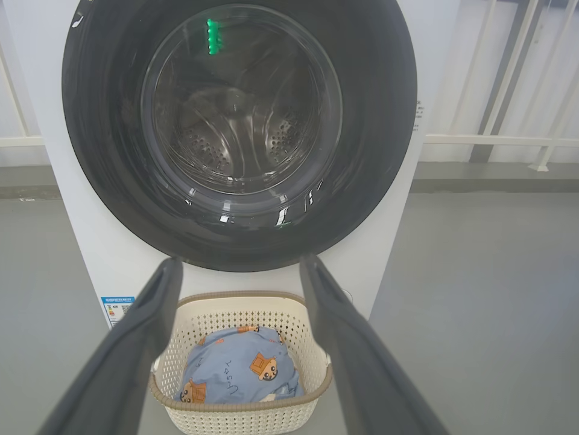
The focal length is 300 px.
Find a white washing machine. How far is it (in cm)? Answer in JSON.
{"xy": [232, 112], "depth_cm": 47.2}
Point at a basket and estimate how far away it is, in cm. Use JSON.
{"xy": [213, 312], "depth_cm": 59.1}
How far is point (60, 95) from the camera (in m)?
0.402
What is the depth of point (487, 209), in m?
1.193
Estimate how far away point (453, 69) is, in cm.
121.4
